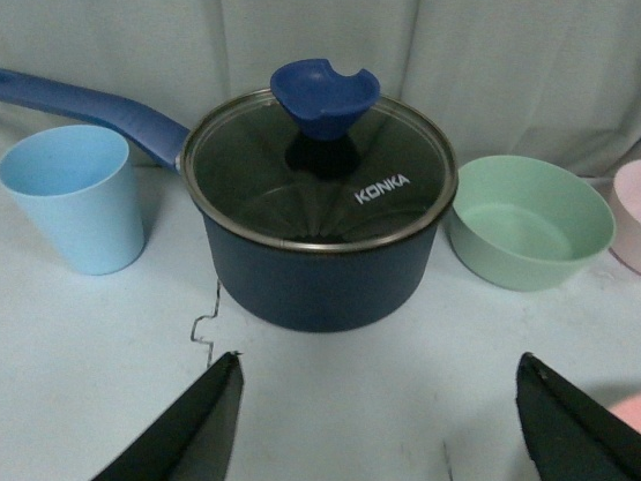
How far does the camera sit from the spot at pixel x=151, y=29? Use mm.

308 mm

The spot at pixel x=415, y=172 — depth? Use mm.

278 mm

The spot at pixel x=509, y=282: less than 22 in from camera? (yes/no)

yes

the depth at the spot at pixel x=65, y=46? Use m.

0.316 m

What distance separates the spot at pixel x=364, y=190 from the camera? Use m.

0.263 m

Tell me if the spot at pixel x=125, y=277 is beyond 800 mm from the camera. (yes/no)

no

